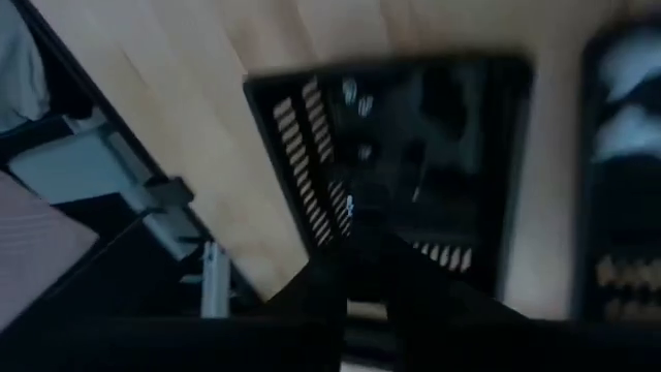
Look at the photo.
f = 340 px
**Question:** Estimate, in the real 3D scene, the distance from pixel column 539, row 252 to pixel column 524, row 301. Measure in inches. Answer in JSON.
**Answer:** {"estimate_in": 2.0}

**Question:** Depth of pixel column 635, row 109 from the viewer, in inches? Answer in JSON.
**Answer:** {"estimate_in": 5.3}

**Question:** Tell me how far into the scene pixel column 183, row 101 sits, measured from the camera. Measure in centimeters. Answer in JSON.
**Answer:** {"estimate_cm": 24.3}

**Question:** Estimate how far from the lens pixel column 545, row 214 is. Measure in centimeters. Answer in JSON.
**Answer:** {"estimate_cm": 18.6}

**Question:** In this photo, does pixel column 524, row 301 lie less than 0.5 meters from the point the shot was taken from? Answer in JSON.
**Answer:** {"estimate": true}

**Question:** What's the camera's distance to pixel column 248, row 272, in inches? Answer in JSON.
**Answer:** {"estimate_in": 14.4}

